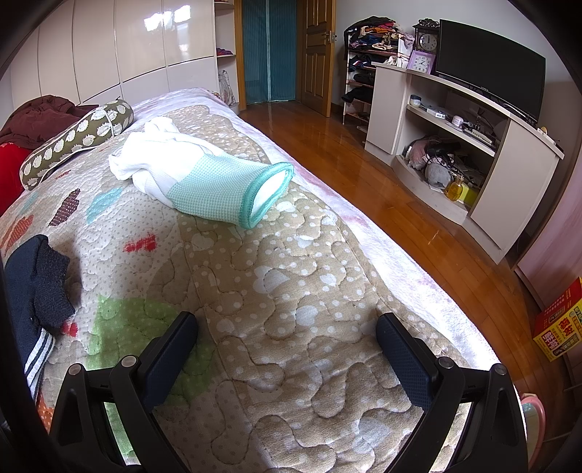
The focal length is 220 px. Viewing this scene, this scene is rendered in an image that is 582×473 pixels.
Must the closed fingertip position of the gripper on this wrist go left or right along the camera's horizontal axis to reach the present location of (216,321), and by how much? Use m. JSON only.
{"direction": "left", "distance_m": 0.036}

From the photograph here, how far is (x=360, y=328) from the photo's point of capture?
10.0 cm

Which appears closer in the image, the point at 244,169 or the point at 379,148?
the point at 244,169

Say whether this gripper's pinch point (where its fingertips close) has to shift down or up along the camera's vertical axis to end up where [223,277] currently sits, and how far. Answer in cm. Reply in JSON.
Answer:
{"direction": "up", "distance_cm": 2.2}

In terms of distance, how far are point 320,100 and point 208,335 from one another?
258.2 centimetres

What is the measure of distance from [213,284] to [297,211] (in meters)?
0.073

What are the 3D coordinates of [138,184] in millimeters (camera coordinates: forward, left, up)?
(152, 125, 56)

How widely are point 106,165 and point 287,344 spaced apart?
1.197ft

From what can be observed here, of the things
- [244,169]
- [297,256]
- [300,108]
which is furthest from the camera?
[300,108]

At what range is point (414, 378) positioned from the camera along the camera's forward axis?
63 millimetres

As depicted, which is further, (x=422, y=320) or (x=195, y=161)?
(x=195, y=161)

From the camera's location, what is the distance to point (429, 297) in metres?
0.114

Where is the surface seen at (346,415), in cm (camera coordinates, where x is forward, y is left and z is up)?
(7.2, -2.5, -6.8)

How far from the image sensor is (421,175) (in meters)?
1.058

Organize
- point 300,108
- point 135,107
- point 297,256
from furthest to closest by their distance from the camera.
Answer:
1. point 300,108
2. point 135,107
3. point 297,256

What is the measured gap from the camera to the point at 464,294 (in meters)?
0.680

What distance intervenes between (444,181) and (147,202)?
1241 mm

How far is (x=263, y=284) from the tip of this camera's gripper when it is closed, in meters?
0.027

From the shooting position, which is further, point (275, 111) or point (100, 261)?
point (275, 111)

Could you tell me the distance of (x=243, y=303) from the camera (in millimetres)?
110

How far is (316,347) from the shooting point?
0.095 m

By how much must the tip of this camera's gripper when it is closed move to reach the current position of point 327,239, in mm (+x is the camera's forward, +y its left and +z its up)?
(6, -24, 43)

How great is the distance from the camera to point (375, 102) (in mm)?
1114

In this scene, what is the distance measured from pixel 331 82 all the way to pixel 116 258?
2.378 metres

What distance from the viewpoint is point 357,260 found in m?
0.126

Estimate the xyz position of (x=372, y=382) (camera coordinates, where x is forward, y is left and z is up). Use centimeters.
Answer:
(8.2, -3.8, -5.9)

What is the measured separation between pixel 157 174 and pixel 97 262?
0.079 m
